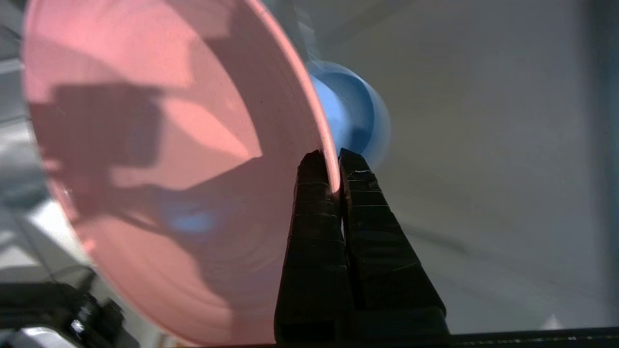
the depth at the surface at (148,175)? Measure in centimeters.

21.0 cm

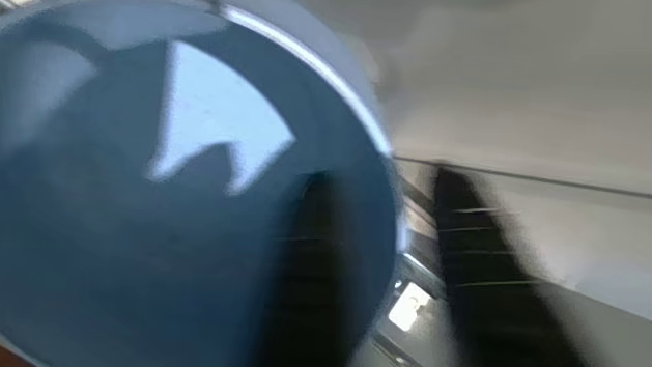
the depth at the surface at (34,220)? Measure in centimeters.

17.7 cm

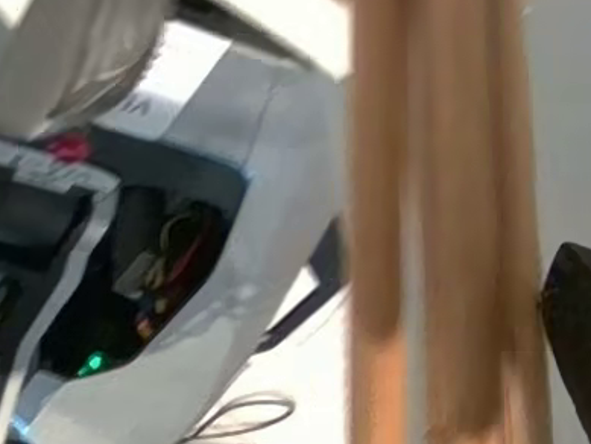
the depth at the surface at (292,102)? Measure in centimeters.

65.1 cm

